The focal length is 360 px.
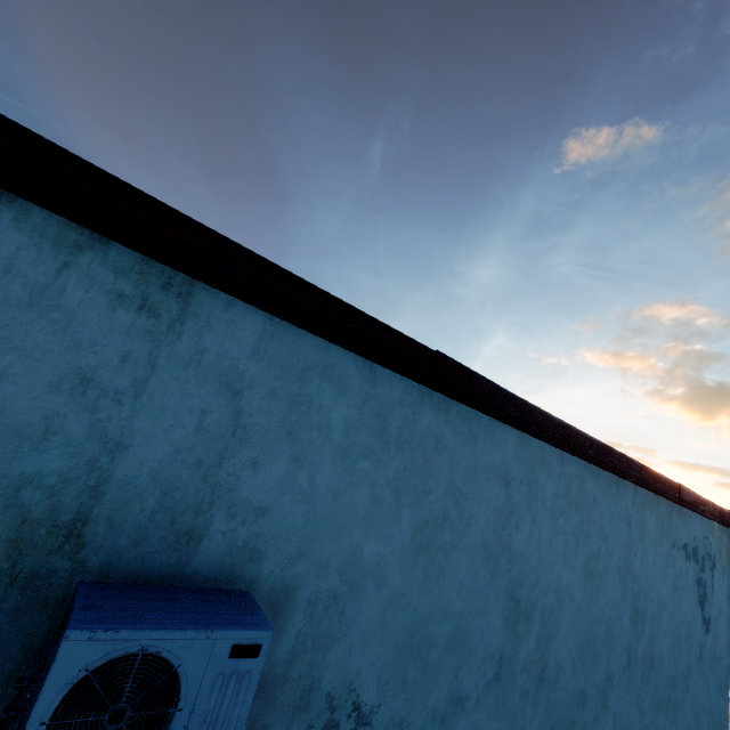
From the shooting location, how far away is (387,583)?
8.14 ft

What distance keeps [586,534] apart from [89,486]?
4.47 meters

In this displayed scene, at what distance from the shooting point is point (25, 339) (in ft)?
5.08

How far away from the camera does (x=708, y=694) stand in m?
5.60

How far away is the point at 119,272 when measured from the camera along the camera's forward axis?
5.72 ft

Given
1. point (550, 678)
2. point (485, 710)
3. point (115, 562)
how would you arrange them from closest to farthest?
point (115, 562), point (485, 710), point (550, 678)

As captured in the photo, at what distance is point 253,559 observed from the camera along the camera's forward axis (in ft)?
6.59

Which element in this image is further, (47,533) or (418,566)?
(418,566)

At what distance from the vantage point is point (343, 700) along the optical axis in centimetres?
226

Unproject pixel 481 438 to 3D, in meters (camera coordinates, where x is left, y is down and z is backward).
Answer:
(-0.99, 0.62, -3.09)

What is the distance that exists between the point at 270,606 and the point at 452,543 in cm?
144

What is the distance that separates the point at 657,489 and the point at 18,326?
258 inches

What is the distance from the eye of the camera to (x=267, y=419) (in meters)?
2.10

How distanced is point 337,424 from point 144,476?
1.07m

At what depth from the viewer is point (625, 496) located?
446 cm

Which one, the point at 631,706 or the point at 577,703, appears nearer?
the point at 577,703

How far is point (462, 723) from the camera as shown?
2.79 m

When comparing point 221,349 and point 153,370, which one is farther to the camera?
point 221,349

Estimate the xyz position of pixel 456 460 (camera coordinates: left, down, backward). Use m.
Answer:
(-0.73, 0.76, -2.91)

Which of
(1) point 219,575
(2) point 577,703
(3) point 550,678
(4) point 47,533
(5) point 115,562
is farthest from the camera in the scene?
(2) point 577,703

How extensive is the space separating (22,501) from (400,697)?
2.58 metres

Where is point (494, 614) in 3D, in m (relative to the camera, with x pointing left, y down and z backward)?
(-1.08, 2.08, -3.05)

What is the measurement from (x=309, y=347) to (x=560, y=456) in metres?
2.96
